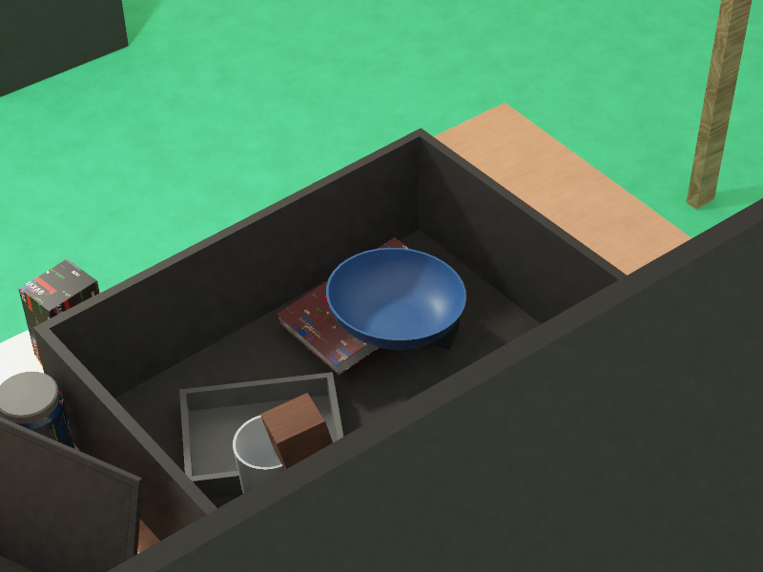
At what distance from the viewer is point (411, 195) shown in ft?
6.764

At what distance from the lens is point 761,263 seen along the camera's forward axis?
1299mm

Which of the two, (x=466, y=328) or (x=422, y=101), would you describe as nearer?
(x=466, y=328)

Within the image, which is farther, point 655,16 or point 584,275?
point 655,16

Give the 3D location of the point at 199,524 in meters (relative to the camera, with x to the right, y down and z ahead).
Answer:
(-0.126, 0.165, 1.025)

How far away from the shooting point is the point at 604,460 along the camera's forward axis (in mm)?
1325

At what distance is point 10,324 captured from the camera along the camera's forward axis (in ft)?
9.753

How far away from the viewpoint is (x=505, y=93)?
11.574 ft

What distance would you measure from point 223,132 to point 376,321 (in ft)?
5.367

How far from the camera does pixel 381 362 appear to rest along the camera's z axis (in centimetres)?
192.5

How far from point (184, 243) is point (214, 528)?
7.090 ft

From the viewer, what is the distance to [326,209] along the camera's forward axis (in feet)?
6.416

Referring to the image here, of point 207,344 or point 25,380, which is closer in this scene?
point 25,380

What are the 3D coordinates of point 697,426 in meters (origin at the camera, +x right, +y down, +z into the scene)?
(0.301, 0.134, 1.408)

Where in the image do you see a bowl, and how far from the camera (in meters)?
(396,297), 1.916 meters

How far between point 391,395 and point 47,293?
1.481 feet

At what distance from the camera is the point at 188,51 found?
367.0 cm

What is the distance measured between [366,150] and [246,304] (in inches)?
57.75
